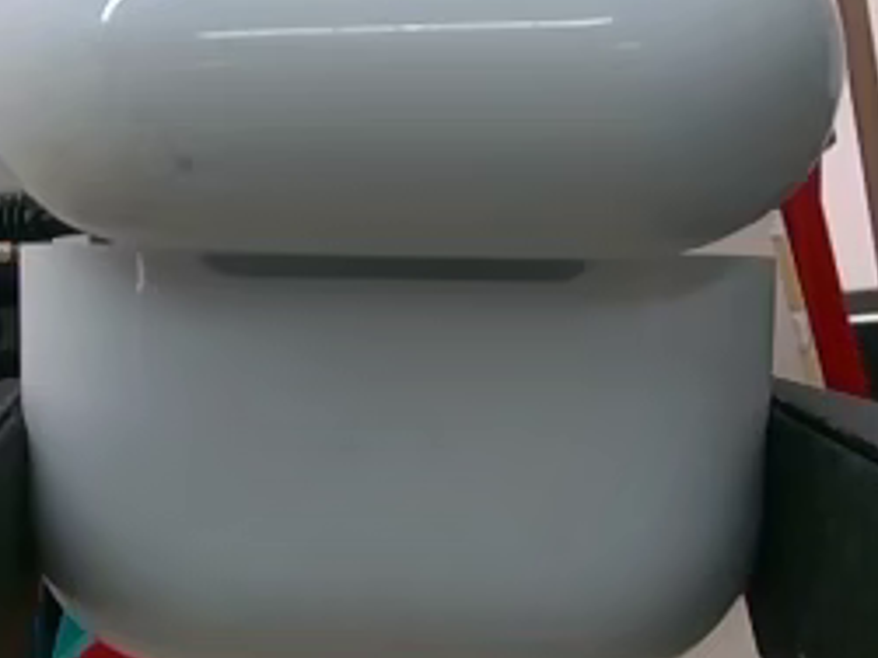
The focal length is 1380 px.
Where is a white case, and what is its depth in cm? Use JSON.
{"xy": [372, 208], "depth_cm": 7.9}
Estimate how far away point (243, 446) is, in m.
0.087
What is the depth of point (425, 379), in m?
0.086
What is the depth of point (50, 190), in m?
0.080
